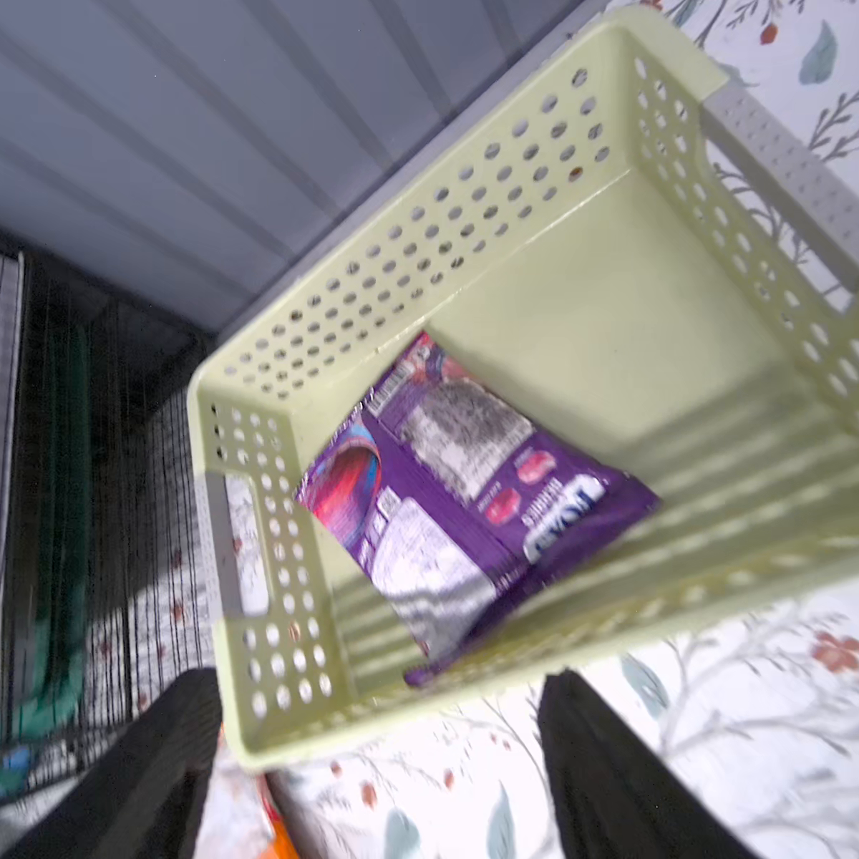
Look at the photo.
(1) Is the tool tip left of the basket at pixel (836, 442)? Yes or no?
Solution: Yes.
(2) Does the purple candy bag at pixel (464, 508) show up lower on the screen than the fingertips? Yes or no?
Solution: No.
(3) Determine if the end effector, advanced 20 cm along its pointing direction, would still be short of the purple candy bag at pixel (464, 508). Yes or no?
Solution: No.
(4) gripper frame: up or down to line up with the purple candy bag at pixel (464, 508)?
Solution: down
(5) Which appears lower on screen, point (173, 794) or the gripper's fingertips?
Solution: Point (173, 794).
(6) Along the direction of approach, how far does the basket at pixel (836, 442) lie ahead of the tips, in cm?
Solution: 10.9
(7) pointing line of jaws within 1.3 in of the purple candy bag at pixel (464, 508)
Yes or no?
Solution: No.
